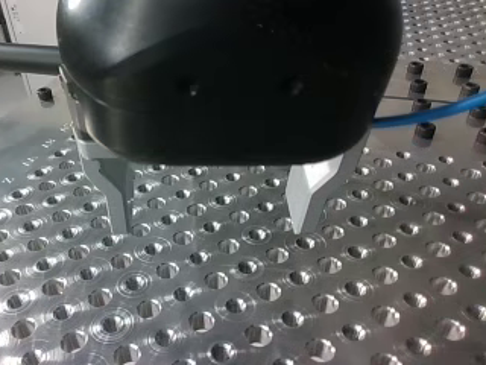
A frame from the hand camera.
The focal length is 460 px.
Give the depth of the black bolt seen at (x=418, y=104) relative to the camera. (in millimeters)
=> Looks like 278mm.
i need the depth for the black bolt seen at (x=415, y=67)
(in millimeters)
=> The camera is 316mm from the black bolt seen at (x=415, y=67).
